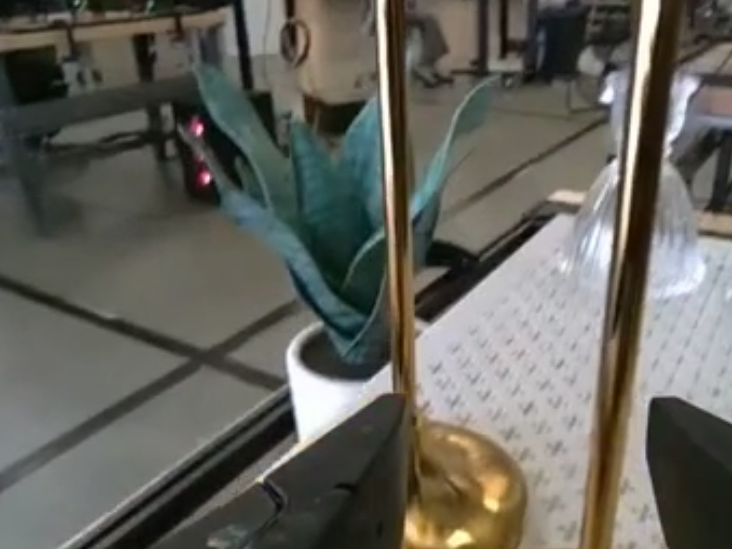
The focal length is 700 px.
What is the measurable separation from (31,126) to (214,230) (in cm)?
113.8

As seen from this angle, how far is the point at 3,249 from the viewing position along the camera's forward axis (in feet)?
10.654

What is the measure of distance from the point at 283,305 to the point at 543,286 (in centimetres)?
226.6

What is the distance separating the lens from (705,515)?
7.8cm

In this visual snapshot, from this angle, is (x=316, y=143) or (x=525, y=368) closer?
(x=525, y=368)

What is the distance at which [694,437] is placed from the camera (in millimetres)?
82

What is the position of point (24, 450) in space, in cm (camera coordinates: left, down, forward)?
(86.4, 45.5, 190.0)

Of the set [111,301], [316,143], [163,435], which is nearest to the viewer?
[316,143]

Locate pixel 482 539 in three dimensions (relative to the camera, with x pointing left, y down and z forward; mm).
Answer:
(-30, 68, 173)

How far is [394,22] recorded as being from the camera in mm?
143

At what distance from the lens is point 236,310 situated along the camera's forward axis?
8.367ft

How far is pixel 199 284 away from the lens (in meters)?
2.788

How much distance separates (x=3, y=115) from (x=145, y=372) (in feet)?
6.738

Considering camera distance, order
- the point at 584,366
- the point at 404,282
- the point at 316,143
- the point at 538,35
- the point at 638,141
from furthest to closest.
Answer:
the point at 538,35
the point at 316,143
the point at 584,366
the point at 404,282
the point at 638,141

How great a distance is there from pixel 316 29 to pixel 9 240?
228.6 centimetres

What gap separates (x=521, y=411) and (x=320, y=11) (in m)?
4.714

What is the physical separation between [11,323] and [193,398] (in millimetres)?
904

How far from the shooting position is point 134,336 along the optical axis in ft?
7.967

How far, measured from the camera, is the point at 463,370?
0.861 ft

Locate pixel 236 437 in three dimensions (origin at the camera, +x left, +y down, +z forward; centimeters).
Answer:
(8.2, 10.7, 46.6)

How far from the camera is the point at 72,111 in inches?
150.36

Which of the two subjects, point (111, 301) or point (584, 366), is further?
point (111, 301)

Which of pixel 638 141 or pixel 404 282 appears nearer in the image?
pixel 638 141
